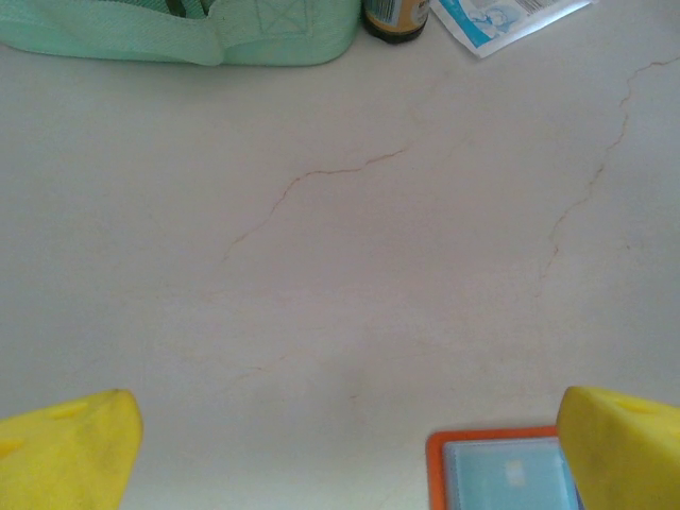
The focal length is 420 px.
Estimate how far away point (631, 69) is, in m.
0.279
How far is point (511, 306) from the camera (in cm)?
23.2
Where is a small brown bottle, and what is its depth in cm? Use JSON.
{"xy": [395, 21], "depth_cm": 26.1}
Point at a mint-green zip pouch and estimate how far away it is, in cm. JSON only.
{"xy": [258, 32], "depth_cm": 23.9}
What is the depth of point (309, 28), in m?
0.244
